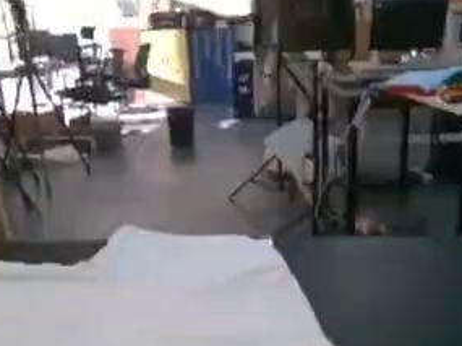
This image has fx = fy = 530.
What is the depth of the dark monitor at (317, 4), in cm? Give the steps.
True size ~ 32.2 cm
Edges: (277, 6), (354, 4)
Size in the image = sqrt((354 - 277)**2 + (6 - 4)**2) = 77 px
Distance from the camera = focal length * true size / size in the image = 530 * 32.2 / 77 = 221.6 cm
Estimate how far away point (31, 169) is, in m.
4.263
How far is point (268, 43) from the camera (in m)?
3.041
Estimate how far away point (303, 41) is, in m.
2.176
